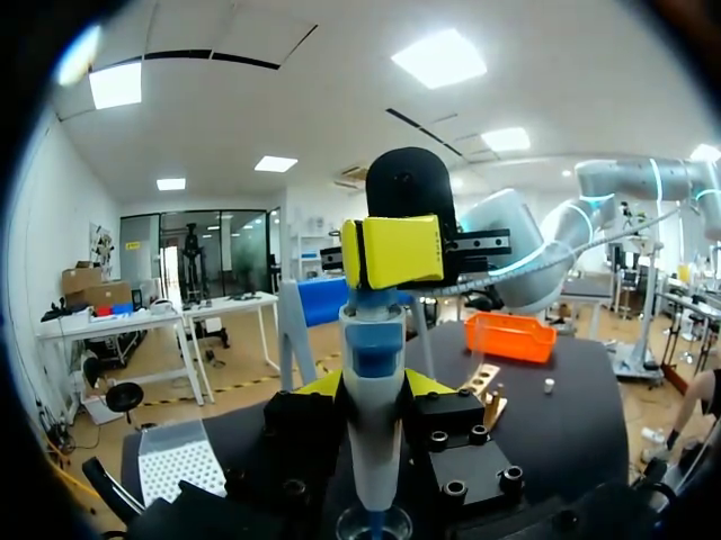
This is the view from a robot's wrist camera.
I want to know how far point (270, 138) is from the camera.
A) 8.2 feet B) 13.4 feet C) 21.9 feet
A)
Depth estimate for point (319, 303), please.
A) 1.2 feet B) 2.4 feet C) 9.9 feet D) 4.9 feet
A)
Could you estimate how far point (212, 167) is from the camera?
A) 9.5 feet B) 16.5 feet C) 28.4 feet
A)
How far is point (463, 312) from me, looking through this camera?
A) 16.6 feet B) 11.5 feet
B)
What's the depth of point (508, 432) in this frame?
A) 0.2 feet B) 0.5 feet C) 1.0 feet D) 2.2 feet
C)
Let me know the depth of point (497, 97).
A) 5.2 feet B) 11.3 feet C) 3.6 feet D) 7.7 feet
A)
Estimate depth: point (257, 132).
A) 7.3 feet B) 4.0 feet
A)
